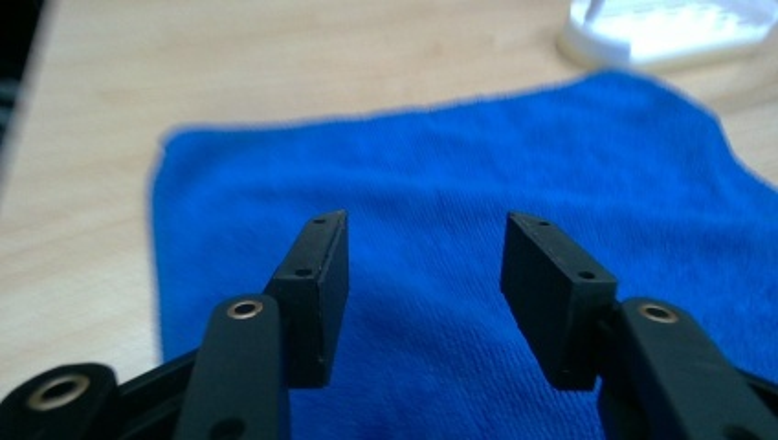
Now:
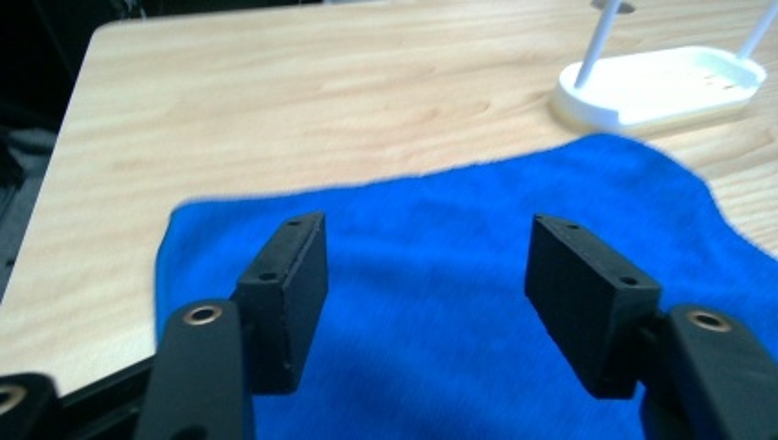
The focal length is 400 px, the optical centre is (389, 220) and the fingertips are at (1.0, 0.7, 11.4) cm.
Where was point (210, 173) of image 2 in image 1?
[202, 102]
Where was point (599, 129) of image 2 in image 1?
[608, 64]
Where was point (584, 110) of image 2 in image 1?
[593, 46]
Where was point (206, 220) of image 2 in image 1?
[201, 152]
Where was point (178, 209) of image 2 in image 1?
[171, 140]
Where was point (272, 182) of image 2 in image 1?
[269, 111]
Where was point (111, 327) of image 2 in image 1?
[103, 254]
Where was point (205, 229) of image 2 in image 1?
[200, 161]
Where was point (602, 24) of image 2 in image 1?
out of view
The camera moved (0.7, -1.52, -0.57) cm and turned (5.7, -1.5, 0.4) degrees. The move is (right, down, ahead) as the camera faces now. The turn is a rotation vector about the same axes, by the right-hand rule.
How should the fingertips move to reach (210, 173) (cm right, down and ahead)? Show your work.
In image 1: (202, 102)
Lens distortion: small
Corrected for the turn = (202, 102) rotated by (-5.7, 1.5, -0.4) degrees = (218, 146)
Parallax in y = 146 - 173 = -27 px
Pixels from centre = 146 - 220 = -74 px
Depth = (focal length * move down - pixels from centre * move ahead) / parallax = (400 * (-1.52) - (-74) * (-0.57)) / (-27) = (-608 - 42.18) / (-27) = -650.18 / (-27) = 24.1 cm
Right of the camera = (x - centre x) * depth / focal length = (210 - 389) * 24.1 / 400 = -10.8 cm
Down from the camera = (y - centre y) * depth / focal length = (173 - 220) * 24.1 / 400 = -2.8 cm
From the fingertips = (right, down, depth) - fingertips = (-10.8, -2.8, 24.1) - (1.0, 0.7, 11.4) = (-11.8, -3.5, 12.7) cm
Is that point where the fingertips would close? no
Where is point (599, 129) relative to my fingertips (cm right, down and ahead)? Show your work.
In image 1: (608, 64)
Lens distortion: small
Corrected for the turn = (608, 64) rotated by (-5.7, 1.5, -0.4) degrees = (613, 105)
Parallax in y = 105 - 129 = -24 px
Pixels from centre = 105 - 220 = -115 px
Depth = (focal length * move down - pixels from centre * move ahead) / parallax = (400 * (-1.52) - (-115) * (-0.57)) / (-24) = (-608 - 65.55) / (-24) = -673.55 / (-24) = 28.1 cm
Right of the camera ~ 14.9 cm
Down from the camera ~ -6.5 cm
From the fingertips = (right, down, depth) - fingertips = (14.9, -6.5, 28.1) - (1.0, 0.7, 11.4) = (13.9, -7.2, 16.7) cm
Is that point where the fingertips would close? no
